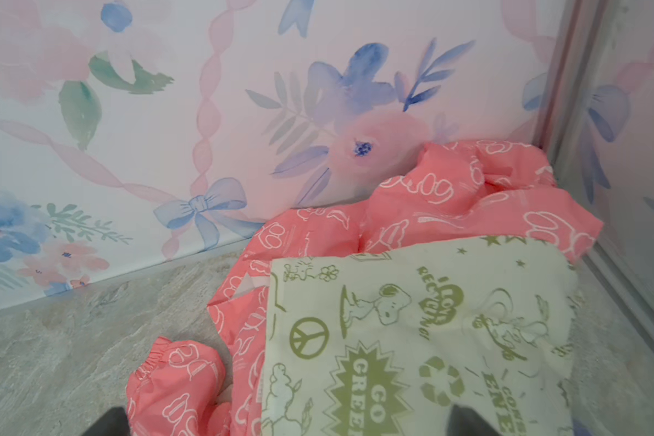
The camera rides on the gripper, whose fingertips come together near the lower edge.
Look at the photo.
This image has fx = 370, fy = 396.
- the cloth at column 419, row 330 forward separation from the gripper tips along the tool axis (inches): 6.2
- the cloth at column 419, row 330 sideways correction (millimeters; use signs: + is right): 102
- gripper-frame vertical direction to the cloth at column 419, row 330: down
